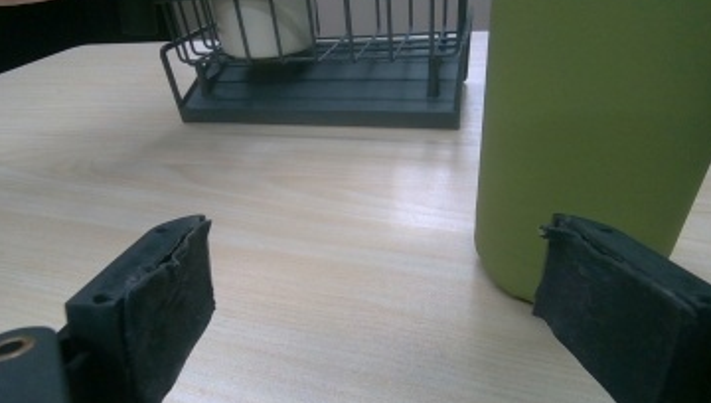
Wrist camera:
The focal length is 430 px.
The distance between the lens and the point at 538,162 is 0.139 m.
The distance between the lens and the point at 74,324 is 0.060 m.
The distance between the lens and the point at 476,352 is 0.158 m.
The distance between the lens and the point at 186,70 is 0.492 m.
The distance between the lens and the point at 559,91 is 0.124 m.
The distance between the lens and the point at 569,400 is 0.141 m.
